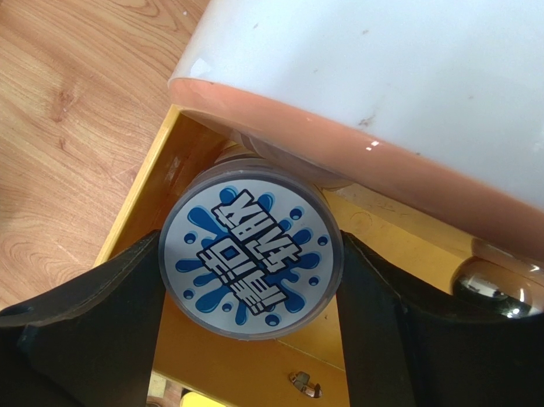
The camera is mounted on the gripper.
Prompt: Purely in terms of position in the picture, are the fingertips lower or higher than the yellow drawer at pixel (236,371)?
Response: Higher.

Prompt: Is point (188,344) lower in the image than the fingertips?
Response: Yes.

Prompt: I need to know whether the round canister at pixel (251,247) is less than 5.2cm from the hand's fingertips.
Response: yes

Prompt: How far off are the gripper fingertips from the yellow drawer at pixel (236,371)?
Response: 5.9cm.

